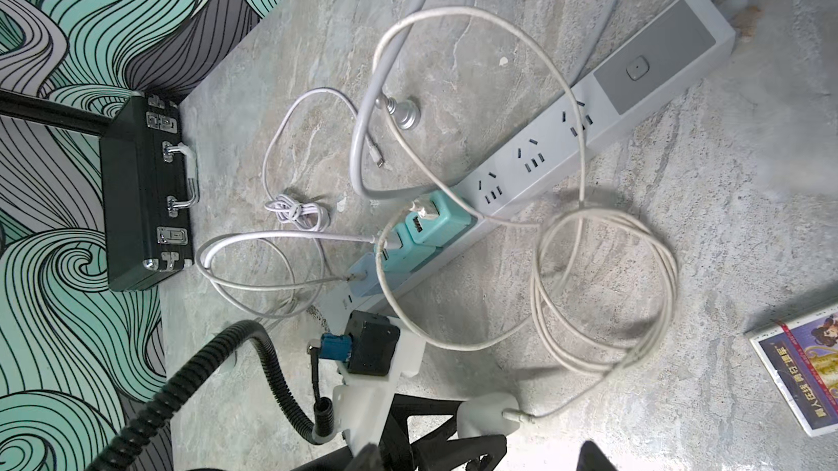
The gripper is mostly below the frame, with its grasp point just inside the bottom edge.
Does the hand's line of travel pass the teal adapter near (436, 231) at a distance of 10 mm or less? True or false?
false
Side of the white power strip with respect to the end effector: left or right?
right
How far above or below the gripper's pointing line does the white power strip sit in the in-hand camera? Give it in mm.
up by 107 mm
